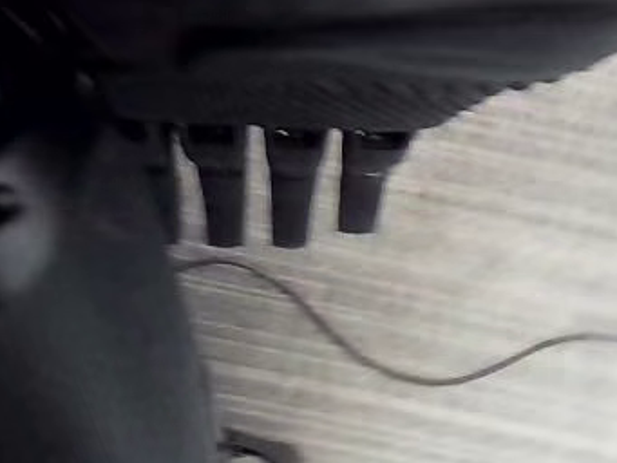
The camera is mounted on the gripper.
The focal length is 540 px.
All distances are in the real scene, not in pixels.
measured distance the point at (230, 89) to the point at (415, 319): 0.535 meters.
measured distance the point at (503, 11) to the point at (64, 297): 0.054 meters.
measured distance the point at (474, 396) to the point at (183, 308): 0.553 meters.
